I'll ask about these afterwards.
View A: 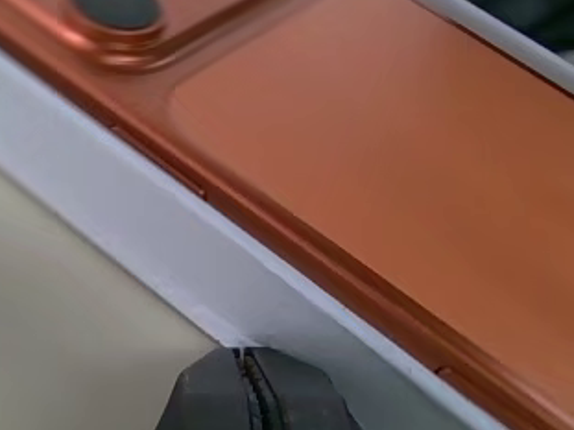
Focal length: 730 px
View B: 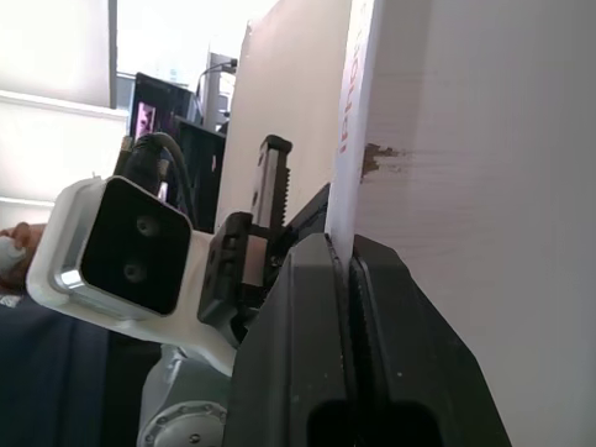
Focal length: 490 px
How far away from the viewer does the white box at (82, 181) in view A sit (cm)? 9.8 cm.
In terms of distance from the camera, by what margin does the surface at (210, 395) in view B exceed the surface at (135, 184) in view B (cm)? 7.3 cm.
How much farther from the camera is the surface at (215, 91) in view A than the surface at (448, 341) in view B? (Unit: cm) 4.1 cm.
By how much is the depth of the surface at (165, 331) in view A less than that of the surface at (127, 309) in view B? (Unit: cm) 6.3 cm.
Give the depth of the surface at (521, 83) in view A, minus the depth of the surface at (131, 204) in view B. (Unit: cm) -2.2 cm.
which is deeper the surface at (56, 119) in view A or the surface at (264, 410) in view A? The surface at (56, 119) in view A.
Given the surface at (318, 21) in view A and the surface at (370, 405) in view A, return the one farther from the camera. The surface at (318, 21) in view A.
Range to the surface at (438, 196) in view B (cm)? 13.7 cm.
